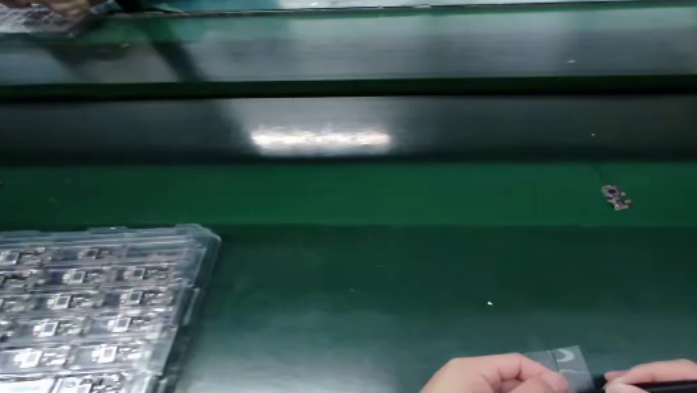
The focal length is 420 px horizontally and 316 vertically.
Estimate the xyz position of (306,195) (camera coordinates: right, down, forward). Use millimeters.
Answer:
(-42, 1, 503)

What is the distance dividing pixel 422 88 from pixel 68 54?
0.80 meters

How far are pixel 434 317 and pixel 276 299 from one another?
14.8 centimetres

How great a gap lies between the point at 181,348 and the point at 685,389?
0.39 meters

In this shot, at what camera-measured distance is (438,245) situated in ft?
1.30

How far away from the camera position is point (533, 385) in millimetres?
220

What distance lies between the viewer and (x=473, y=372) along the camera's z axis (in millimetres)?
238

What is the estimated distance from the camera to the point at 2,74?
121.9 centimetres

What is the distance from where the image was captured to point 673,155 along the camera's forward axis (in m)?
0.44

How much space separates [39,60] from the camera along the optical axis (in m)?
1.19

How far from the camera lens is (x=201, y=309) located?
16.34 inches

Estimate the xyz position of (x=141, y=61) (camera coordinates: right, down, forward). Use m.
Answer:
(-0.420, -0.376, 1.128)

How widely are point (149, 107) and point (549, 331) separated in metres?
0.71

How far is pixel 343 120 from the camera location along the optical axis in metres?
0.62

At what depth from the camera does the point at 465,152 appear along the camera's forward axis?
504mm

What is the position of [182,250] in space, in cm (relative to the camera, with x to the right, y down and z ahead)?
(-15.1, 7.2, 45.1)
